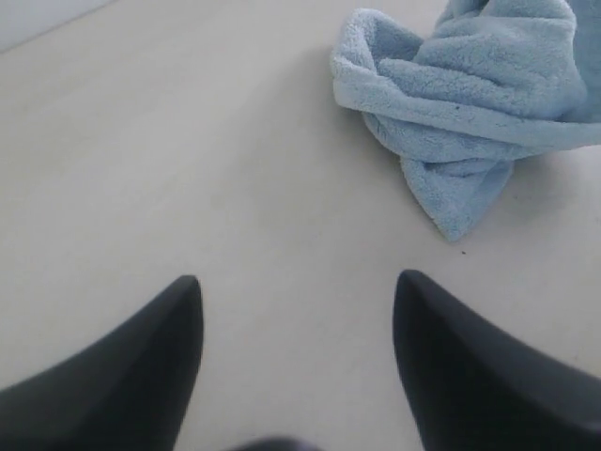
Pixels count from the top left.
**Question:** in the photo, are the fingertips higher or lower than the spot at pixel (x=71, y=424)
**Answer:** higher

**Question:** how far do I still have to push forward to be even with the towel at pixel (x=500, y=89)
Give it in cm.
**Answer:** 21 centimetres

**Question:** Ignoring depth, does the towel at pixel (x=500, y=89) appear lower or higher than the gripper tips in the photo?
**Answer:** higher

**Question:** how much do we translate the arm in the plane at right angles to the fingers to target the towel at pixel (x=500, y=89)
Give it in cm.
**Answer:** right 13 centimetres / up 4 centimetres

